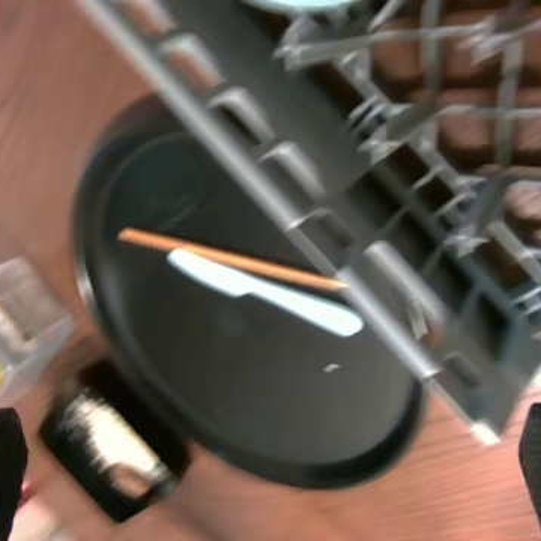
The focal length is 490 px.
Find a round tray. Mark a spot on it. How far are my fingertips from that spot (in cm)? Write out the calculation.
Where the fingertips would meet: pixel (272, 446), depth ≈ 9.5 cm
Round tray: pixel (296, 398), depth ≈ 43.8 cm
Ahead = object depth - fingertip depth = 43.8 - 9.5 = 34.3 cm
Right of the fingertips ≈ 2.1 cm
Down from the fingertips ≈ 8.3 cm
Straight-line distance = √(ahead² + right² + down²) = √(34.3² + 2.1² + 8.3²) = 35.4 cm
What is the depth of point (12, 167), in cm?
52.1
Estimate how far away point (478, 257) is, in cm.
28.6
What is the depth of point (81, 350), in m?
0.622
